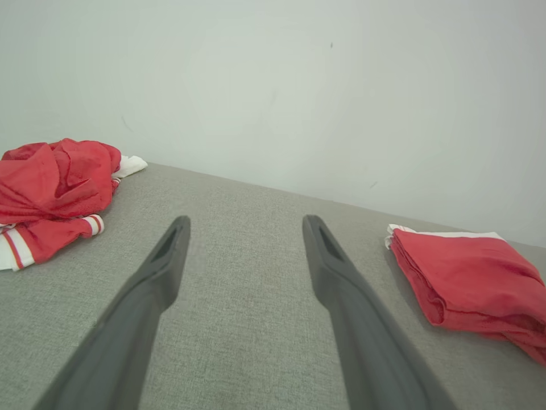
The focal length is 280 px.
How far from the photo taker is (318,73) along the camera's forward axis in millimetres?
570

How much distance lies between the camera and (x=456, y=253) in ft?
1.08

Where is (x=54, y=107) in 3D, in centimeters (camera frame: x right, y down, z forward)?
(-49.9, -22.5, 59.0)

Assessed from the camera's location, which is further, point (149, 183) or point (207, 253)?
point (149, 183)

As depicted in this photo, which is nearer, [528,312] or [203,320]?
[203,320]

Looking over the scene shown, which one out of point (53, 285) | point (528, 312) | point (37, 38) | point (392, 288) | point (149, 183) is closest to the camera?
point (53, 285)

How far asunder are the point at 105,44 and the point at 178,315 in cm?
59.3

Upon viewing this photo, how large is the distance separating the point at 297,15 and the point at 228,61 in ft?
0.50

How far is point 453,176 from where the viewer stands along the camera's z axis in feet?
2.15

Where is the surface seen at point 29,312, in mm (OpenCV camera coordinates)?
(-191, 84, 193)

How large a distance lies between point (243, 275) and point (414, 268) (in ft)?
0.60

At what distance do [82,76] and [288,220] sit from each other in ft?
1.82

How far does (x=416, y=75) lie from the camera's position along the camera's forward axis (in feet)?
1.88

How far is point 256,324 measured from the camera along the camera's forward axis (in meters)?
0.23

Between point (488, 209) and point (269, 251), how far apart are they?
0.63 m

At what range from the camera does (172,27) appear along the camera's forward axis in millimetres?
534

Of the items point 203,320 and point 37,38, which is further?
point 37,38

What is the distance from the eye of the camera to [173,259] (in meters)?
0.08

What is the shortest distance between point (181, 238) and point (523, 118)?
767 mm

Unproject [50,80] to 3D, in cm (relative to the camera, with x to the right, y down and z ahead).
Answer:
(-49.0, -27.7, 56.7)

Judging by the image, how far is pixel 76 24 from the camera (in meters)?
0.53

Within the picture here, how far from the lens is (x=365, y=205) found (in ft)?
2.25

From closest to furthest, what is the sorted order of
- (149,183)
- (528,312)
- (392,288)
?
(528,312), (392,288), (149,183)
